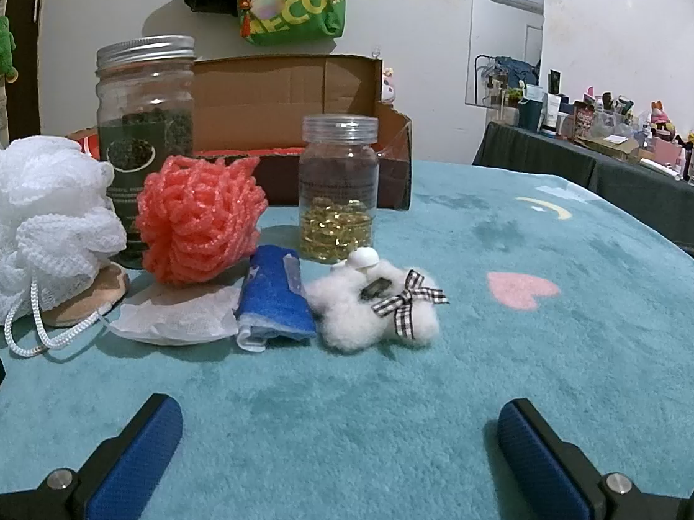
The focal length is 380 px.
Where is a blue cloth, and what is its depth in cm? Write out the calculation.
Pixel: (275, 300)
Edges: (238, 304), (303, 288)
Apparent size = √((303 - 238)² + (304 - 288)²) = 67 px
Actual size ≈ 2.8 cm
Depth = focal length · actual size / apparent size = 380 · 2.8 / 67 = 15.9 cm
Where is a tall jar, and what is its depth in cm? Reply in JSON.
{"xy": [148, 123], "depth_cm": 16.1}
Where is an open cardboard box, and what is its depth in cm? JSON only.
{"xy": [290, 105], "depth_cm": 48.0}
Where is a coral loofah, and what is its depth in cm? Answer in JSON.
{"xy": [197, 219], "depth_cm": 13.0}
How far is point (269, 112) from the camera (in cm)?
48.4
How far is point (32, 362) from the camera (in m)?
0.120
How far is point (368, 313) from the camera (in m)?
0.145
